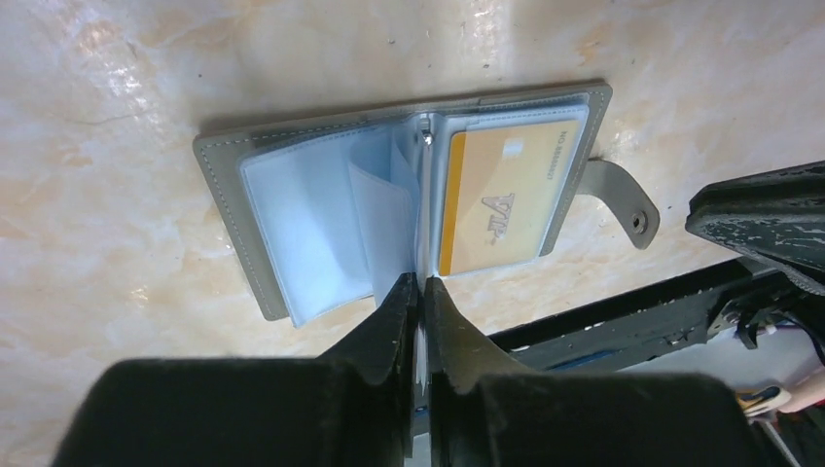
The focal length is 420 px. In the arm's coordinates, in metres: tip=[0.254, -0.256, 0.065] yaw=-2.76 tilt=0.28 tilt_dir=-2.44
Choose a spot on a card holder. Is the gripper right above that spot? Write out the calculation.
Card holder: pixel (371, 195)
Where the gripper would land: (387, 196)
Error right in the picture: about -0.009 m
Error up in the picture: about 0.020 m
Picture right, in the arm's axes = (cos(yaw), sin(yaw)) = (cos(-2.76), sin(-2.76)) = (-0.928, -0.372)
Picture up, in the arm's axes = (-sin(yaw), cos(yaw)) = (0.372, -0.928)
Move = error right * picture right + error up * picture up = -0.009 * (-0.928, -0.372) + 0.020 * (0.372, -0.928) = (0.016, -0.015) m
Goal = tip + move = (0.254, -0.256) + (0.016, -0.015) = (0.270, -0.271) m
Length of the move = sqrt(0.016^2 + (-0.015)^2) = 0.022 m
Lined up (within 0.02 m)? 0.022 >= 0.02, so no
